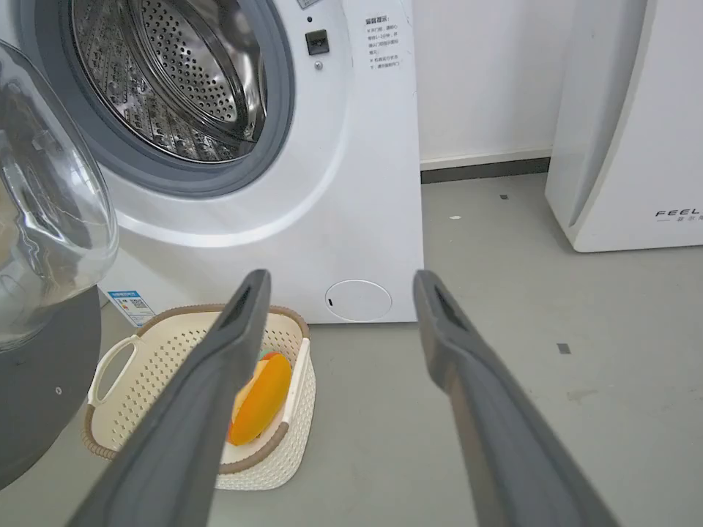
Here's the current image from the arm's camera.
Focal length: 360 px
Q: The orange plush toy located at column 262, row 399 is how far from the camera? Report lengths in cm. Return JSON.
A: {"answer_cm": 53.1}
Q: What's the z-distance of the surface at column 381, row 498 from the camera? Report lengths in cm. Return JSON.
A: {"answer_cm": 48.0}
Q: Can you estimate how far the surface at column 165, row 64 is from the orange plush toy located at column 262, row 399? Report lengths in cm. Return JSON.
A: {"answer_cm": 66.8}
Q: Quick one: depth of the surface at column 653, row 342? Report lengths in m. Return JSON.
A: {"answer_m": 0.579}
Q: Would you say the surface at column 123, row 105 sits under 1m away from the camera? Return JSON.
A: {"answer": true}
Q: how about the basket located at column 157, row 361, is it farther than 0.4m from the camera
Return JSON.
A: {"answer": true}
